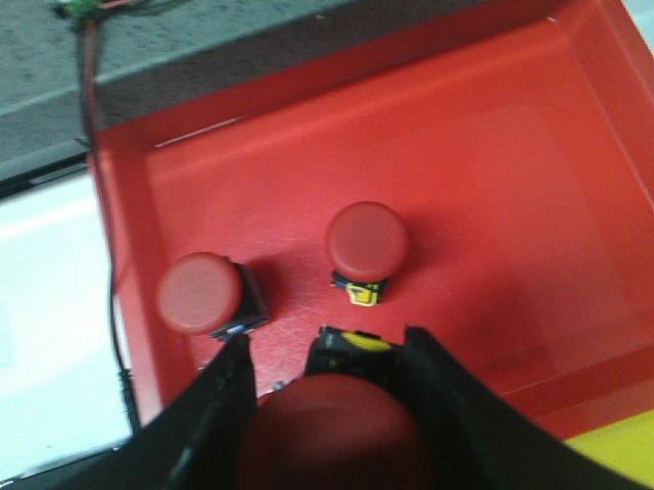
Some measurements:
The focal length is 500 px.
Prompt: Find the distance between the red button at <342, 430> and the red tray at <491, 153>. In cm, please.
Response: approximately 25.6 centimetres

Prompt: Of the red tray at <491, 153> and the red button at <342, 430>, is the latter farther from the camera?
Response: nope

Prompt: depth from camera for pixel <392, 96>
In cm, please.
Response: approximately 32.5 centimetres

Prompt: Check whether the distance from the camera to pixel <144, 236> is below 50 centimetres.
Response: yep

